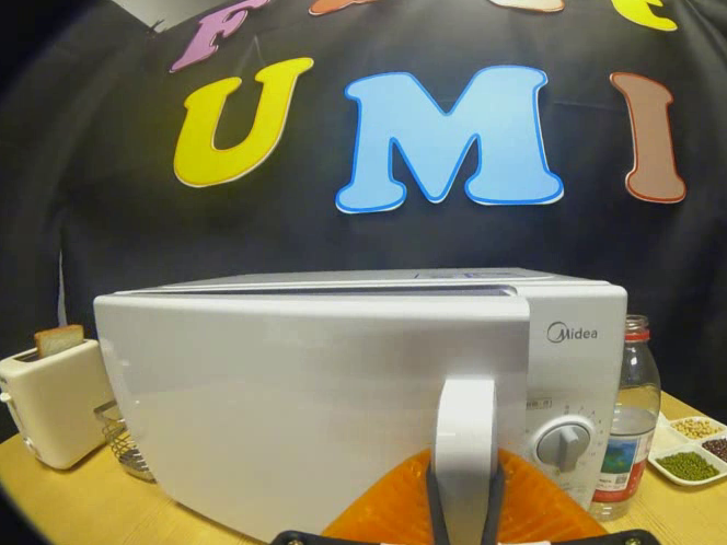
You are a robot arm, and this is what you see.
Question: Which one is more in the foreground, the microwave @ (325, 394) or the bottle @ (633, 416)?
Answer: The microwave

Question: Which one is more in the foreground, the surface at (280, 315) or the surface at (434, 183)?
Answer: The surface at (280, 315)

Question: Which one is more in the foreground, the surface at (469, 310) or the surface at (390, 73)?
Answer: The surface at (469, 310)

Question: Which one is more in the foreground, the surface at (556, 443) or the surface at (246, 87)?
Answer: The surface at (556, 443)

Question: How far is the surface at (484, 102) from me, looking through this camera?
Answer: 509 mm

Question: How far apart are the bottle @ (633, 416) and the microwave @ (325, 394) in real space, point to point?
Answer: 206 mm

Question: How far does the surface at (556, 443) sit from the surface at (390, 73)?
Answer: 665 mm

